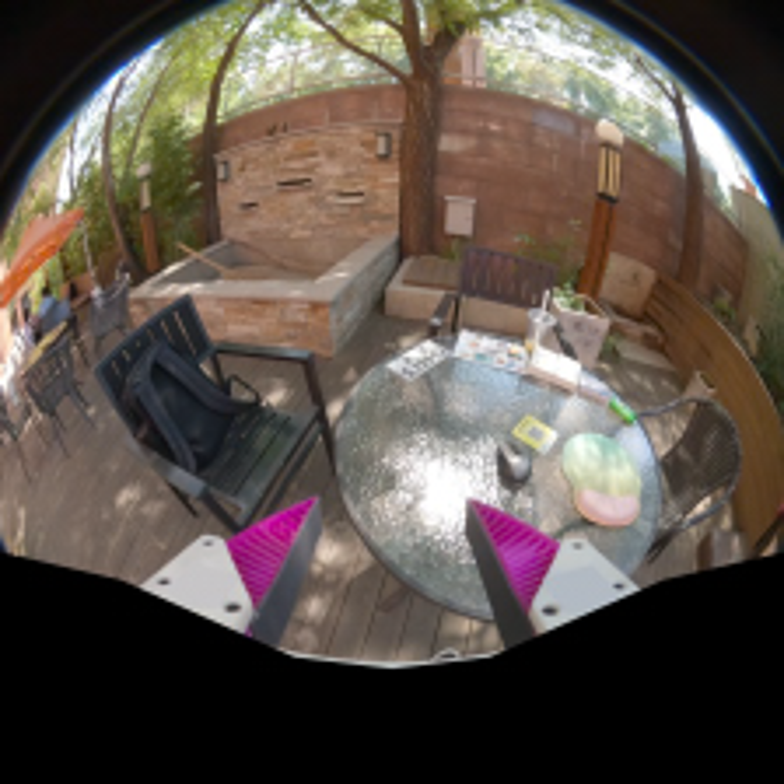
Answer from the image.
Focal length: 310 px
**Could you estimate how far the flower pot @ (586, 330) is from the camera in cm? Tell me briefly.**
Roughly 178.0 centimetres.

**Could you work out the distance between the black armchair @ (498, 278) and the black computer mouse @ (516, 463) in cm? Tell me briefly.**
Close to 117.5 centimetres.

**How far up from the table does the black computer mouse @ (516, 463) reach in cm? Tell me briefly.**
I'd say 3.1 centimetres.

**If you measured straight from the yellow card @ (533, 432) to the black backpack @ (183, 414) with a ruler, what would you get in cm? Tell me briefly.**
I get 100.8 centimetres.

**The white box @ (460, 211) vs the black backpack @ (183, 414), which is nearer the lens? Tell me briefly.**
It's the black backpack.

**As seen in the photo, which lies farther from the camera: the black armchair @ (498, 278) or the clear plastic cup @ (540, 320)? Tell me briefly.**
The black armchair is further away.

